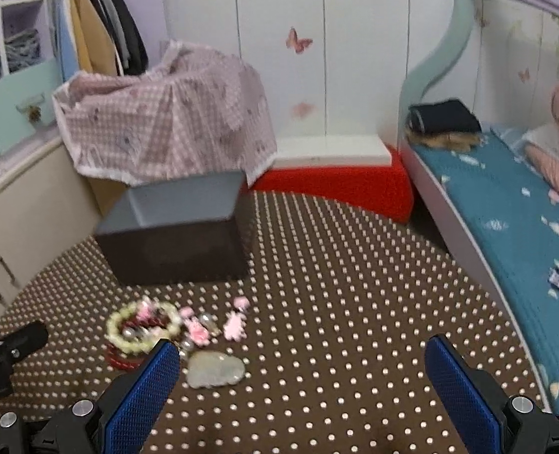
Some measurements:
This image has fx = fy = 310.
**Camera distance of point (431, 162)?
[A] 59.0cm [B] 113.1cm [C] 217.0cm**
B

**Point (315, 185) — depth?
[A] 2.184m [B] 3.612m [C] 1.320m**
C

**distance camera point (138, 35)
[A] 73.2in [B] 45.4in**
B

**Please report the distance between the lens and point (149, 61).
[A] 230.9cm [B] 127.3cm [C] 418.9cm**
B

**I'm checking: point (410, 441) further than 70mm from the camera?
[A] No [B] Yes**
B

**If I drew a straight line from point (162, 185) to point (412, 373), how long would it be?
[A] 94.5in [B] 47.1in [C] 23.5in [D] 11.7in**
D

